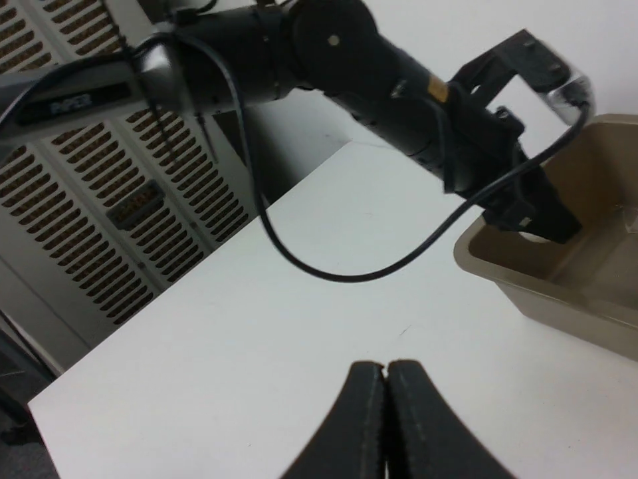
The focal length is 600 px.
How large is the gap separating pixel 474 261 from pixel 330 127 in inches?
22.14

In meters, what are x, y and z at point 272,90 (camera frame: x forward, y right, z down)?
(0.339, -0.026, -0.082)

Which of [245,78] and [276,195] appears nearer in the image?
[245,78]

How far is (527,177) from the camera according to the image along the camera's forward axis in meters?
0.411

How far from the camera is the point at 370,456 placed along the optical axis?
8.1 cm

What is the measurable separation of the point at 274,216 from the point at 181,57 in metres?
0.572

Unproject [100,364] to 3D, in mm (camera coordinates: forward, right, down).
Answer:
(796, -278, 161)

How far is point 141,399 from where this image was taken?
0.703 metres

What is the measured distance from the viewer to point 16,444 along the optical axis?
1.929 metres

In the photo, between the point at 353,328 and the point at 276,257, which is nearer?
the point at 353,328

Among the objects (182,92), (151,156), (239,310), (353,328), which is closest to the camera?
(182,92)

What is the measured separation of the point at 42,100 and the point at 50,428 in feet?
1.765

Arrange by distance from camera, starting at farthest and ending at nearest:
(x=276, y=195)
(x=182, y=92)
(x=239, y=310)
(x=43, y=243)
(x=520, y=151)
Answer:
(x=276, y=195) → (x=43, y=243) → (x=239, y=310) → (x=520, y=151) → (x=182, y=92)

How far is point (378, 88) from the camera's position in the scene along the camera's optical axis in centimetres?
34.5

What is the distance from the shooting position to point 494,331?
54.1 cm

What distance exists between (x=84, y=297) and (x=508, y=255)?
2.715 ft

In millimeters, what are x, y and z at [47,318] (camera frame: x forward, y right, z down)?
(1076, -463, 136)

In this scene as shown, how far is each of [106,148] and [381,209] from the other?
1.805ft

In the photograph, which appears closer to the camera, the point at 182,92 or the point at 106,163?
the point at 182,92

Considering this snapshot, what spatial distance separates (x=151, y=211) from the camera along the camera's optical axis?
3.799ft

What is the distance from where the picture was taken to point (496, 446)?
0.455 meters

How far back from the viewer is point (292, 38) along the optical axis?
0.328 meters

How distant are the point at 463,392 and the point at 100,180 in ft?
2.627
